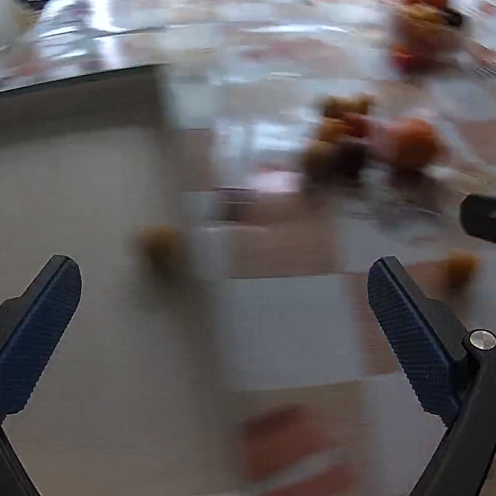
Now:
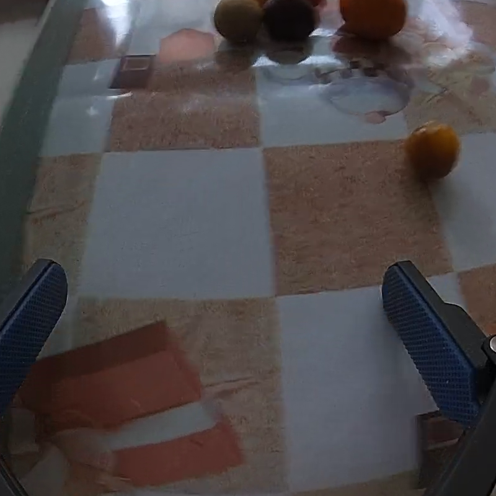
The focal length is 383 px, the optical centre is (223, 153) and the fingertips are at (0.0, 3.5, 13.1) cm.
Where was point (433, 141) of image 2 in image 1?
[460, 258]
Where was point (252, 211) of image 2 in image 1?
[341, 322]
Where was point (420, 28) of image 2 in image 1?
[445, 154]
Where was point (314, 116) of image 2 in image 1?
[374, 244]
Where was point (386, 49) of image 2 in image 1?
[422, 180]
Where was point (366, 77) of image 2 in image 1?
[407, 207]
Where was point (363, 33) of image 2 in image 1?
[405, 168]
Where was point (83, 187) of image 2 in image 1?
[218, 307]
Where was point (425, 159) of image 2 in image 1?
[456, 272]
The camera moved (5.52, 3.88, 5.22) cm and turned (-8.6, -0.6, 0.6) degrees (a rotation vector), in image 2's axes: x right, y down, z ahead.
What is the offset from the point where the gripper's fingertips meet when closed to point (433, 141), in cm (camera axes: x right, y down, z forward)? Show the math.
In image 1: (460, 258)
Lens distortion: too large to triangulate
Estimated depth ≈ 13.3 cm
Right of the camera ≈ 8.2 cm
Down from the camera ≈ -0.4 cm
From the fingertips = (right, down, depth) - fingertips = (8.2, -0.4, 13.3) - (0.0, 3.5, 13.1) = (8.2, -3.9, 0.2) cm
Is that point where the fingertips would close? no
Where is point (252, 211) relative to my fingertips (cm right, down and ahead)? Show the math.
In image 1: (341, 322)
Lens distortion: too large to triangulate
Estimated depth ≈ 14.0 cm
Right of the camera = (x - centre x) × depth / focal length = (252 - 223) × 14.0 / 383 = 1.1 cm
Down from the camera = (y - centre y) × depth / focal length = (211 - 153) × 14.0 / 383 = 2.1 cm
From the fingertips = (right, down, depth) - fingertips = (1.1, 2.1, 14.0) - (0.0, 3.5, 13.1) = (1.1, -1.4, 0.9) cm
Is that point where the fingertips would close? maybe
